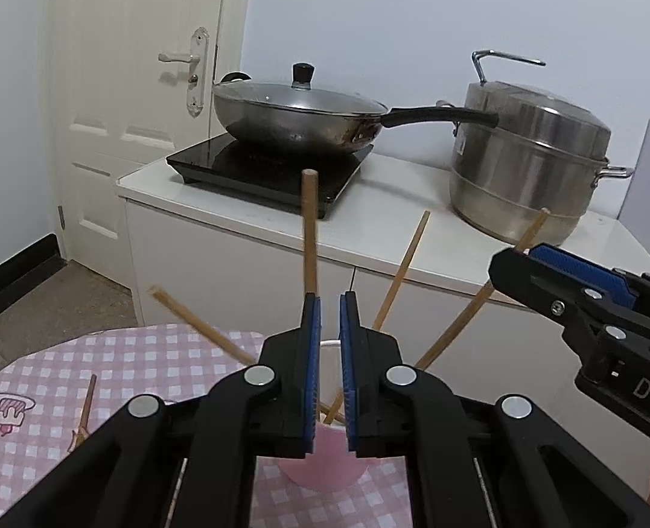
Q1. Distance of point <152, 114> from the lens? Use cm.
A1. 98.9 cm.

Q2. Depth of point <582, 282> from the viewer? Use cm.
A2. 11.2 cm.

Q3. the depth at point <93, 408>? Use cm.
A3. 28.0 cm.

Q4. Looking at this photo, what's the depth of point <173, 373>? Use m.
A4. 0.340 m.

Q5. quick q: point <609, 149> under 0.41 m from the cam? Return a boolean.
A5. False

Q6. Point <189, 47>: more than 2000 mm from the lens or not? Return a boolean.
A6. False

